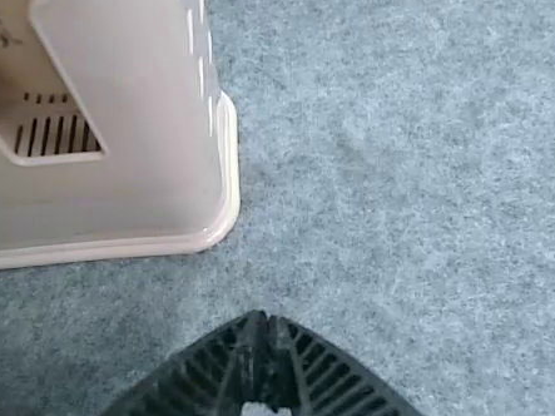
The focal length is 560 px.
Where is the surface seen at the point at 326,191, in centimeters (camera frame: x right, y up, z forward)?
(1.7, 0.6, 20.0)

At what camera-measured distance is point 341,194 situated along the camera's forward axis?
0.199 meters

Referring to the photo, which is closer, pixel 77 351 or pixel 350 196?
pixel 77 351

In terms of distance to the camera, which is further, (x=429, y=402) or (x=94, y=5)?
(x=429, y=402)

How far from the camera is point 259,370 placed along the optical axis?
116mm

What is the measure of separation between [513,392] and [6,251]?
16.2cm

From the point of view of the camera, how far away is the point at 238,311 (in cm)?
17.9

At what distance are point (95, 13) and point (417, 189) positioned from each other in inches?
5.04

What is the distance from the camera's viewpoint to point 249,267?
0.187 metres

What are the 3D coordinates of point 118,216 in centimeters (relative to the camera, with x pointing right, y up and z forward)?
(-4.7, -0.2, 17.1)

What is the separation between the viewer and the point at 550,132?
0.685ft

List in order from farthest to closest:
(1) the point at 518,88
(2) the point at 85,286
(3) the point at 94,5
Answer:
(1) the point at 518,88 → (2) the point at 85,286 → (3) the point at 94,5

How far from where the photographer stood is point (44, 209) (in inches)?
6.46

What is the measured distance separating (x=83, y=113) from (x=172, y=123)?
2.0 cm

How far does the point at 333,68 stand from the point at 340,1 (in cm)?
3.9

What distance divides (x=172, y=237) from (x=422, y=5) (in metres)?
0.150

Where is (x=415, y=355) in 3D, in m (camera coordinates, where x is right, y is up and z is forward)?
(0.042, -0.045, 0.169)

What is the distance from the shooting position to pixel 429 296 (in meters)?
0.178

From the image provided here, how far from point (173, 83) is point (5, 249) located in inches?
3.67

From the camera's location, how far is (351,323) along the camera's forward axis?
175 mm

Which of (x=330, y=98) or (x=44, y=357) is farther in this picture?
(x=330, y=98)

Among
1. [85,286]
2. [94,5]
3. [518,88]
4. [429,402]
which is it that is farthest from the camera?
[518,88]

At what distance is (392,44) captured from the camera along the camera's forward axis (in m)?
0.235
